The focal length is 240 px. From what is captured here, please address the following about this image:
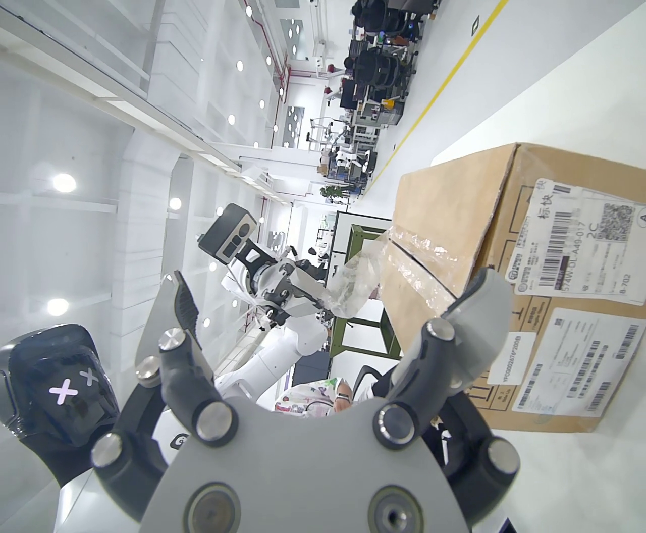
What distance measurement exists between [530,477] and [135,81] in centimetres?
558.6

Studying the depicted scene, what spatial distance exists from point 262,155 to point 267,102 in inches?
71.39

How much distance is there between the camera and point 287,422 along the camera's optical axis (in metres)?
0.06

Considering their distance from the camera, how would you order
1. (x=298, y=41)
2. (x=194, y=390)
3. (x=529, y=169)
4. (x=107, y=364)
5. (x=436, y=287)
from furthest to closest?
1. (x=298, y=41)
2. (x=107, y=364)
3. (x=436, y=287)
4. (x=529, y=169)
5. (x=194, y=390)

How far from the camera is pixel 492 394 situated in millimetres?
197

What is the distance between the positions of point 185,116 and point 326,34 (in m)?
4.02

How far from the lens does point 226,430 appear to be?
56mm

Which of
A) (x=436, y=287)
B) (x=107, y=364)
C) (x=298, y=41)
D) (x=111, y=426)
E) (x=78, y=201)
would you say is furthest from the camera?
(x=298, y=41)

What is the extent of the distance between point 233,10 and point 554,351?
7557 millimetres

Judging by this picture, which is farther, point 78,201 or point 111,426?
point 78,201

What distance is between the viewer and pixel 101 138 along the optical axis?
3589 millimetres

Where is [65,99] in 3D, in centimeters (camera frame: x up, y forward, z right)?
(213.1, 296.5, -340.6)

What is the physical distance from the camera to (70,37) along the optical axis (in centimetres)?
255.1

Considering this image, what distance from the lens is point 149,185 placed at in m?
4.41

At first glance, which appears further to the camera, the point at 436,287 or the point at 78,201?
the point at 78,201

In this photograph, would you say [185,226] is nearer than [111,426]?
No

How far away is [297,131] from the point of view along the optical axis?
7.05 meters

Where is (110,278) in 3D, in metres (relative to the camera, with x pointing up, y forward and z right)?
(-0.411, 4.187, -3.660)

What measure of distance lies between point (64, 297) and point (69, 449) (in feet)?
15.46

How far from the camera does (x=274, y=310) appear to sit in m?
0.29

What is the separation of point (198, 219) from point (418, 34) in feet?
18.23

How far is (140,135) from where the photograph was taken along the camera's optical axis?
403.0 cm

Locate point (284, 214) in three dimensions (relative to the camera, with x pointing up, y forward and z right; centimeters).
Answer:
(124.6, 740.4, -93.6)
